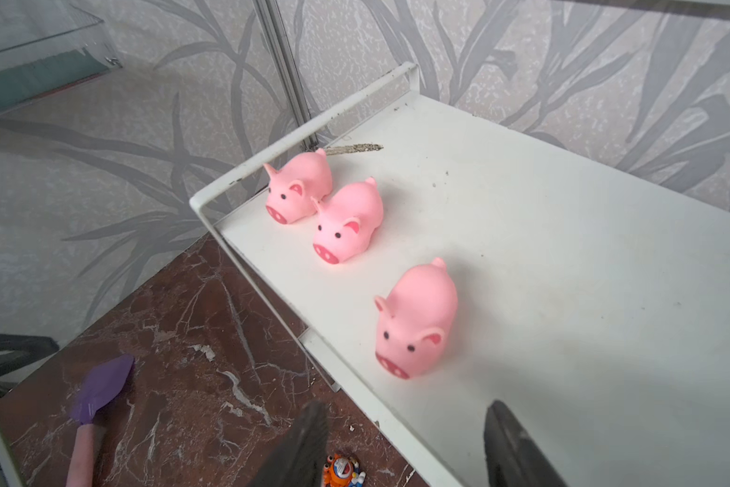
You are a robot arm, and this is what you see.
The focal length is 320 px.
Best lateral move for the gripper to line up with the pink figurine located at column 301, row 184: left.
Horizontally in the image, the pink figurine is, relative to the pink pig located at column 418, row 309, to the left.
Vertical direction in the photo, the pink figurine to the pink pig: down.
